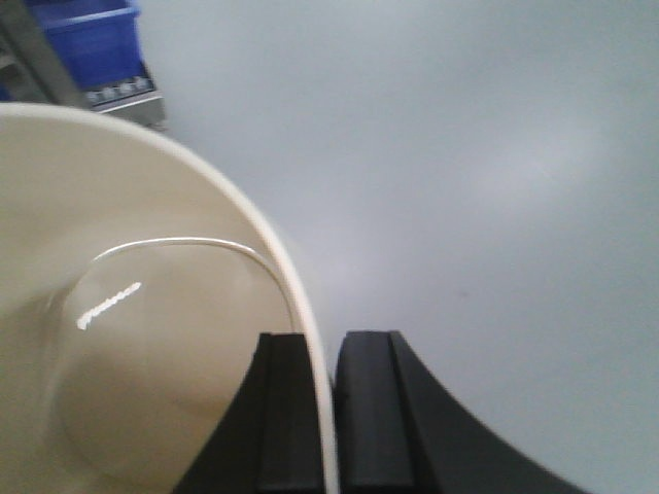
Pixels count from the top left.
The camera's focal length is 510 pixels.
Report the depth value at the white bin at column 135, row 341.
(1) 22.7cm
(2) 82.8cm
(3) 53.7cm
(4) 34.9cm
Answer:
1
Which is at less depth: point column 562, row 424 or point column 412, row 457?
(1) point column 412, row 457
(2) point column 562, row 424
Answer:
1
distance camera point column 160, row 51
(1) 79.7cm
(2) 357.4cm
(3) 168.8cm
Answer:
3
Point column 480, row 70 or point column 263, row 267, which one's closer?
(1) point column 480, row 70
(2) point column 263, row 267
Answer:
2
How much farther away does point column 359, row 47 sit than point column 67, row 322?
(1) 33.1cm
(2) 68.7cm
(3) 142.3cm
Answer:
3
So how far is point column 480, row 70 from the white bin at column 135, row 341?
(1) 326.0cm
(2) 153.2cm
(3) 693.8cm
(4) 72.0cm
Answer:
2
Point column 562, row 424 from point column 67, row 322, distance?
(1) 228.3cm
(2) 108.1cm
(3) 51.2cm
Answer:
2
